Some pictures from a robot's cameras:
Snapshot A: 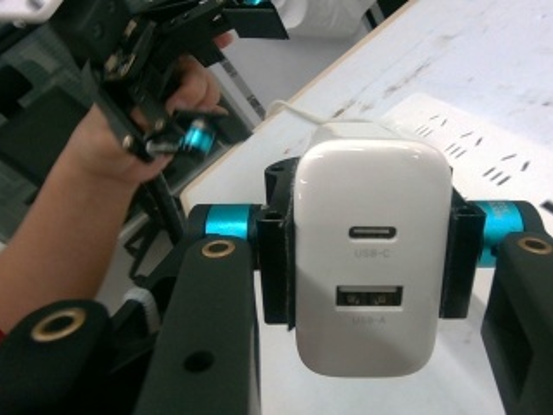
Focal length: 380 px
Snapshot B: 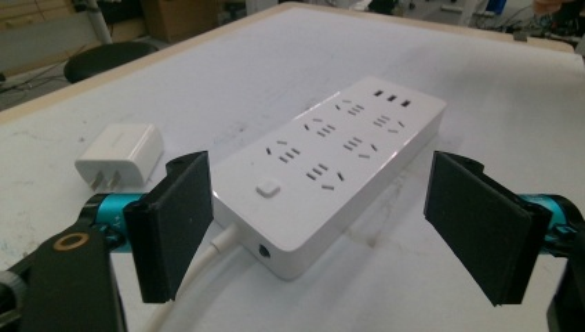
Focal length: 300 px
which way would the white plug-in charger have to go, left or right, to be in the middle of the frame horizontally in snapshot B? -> right
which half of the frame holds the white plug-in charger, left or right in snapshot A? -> right
